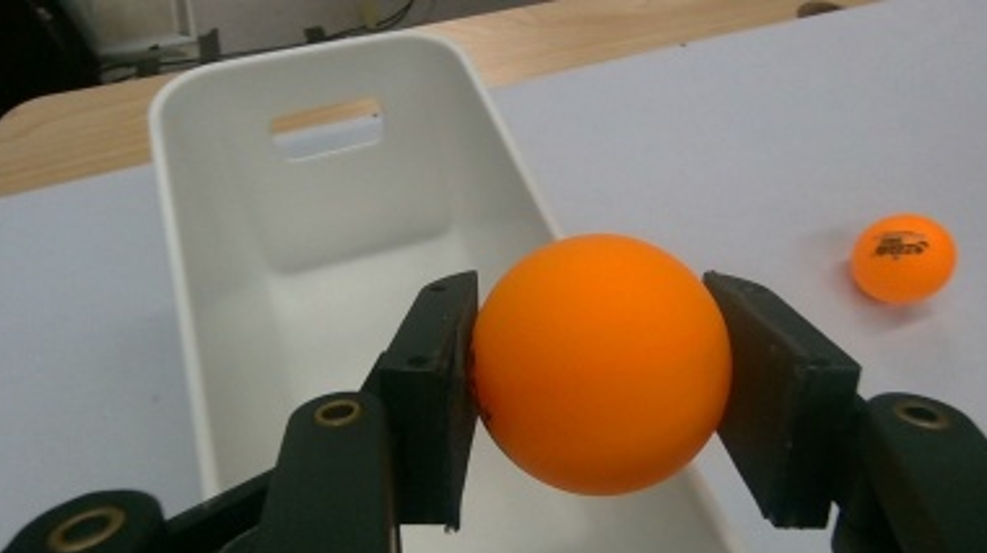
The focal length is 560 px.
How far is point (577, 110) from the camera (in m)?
0.327
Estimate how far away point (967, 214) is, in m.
0.298
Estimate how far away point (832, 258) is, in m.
0.278
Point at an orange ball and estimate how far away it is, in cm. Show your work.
Pixel: (905, 250)
Edge pixels: (902, 214), (902, 302)
Size in pixels = 302 - 214 = 88 px
Physical size ≈ 3.9 cm
Depth = focal length × physical size / size in pixels = 560 × 3.9 / 88 = 24.8 cm
